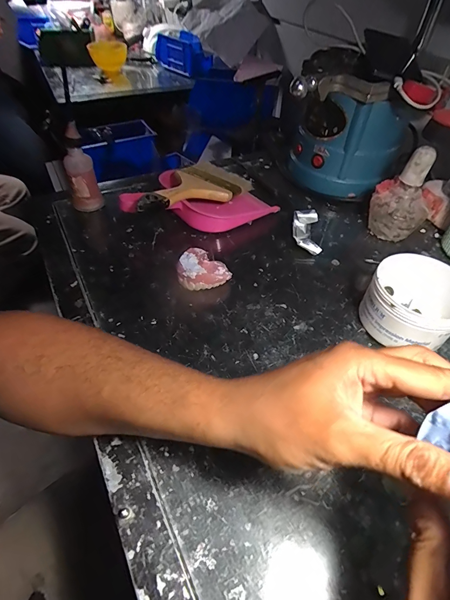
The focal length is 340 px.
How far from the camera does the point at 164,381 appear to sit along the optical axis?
22.3 cm

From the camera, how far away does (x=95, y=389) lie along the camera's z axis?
23.1 centimetres

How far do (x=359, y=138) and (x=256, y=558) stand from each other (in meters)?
0.509

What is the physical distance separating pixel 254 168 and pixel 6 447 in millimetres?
1115

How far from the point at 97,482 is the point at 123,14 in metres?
1.298

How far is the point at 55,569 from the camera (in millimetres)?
402

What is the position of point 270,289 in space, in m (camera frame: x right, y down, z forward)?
(0.054, -0.013, 0.403)

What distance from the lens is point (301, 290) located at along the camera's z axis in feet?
1.318

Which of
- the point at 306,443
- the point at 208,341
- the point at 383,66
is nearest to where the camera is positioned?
the point at 306,443

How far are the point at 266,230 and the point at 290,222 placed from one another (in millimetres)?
37

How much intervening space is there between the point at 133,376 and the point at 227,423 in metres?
0.073

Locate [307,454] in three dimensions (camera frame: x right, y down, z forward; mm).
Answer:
(43, 79, 173)

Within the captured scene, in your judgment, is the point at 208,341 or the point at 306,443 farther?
the point at 208,341

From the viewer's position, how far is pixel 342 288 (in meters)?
0.409

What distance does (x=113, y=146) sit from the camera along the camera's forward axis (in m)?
0.799

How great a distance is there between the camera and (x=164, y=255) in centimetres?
43.5

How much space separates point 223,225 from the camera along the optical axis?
1.564 ft

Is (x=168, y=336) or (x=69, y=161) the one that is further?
(x=69, y=161)

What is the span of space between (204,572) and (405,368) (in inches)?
7.32

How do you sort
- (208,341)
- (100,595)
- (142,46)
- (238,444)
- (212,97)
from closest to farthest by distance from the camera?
1. (238,444)
2. (208,341)
3. (100,595)
4. (212,97)
5. (142,46)

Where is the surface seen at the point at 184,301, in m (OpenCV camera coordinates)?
(-0.046, 0.002, 0.384)

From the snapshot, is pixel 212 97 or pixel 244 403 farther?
pixel 212 97

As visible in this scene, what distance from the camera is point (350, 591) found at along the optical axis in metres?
0.224
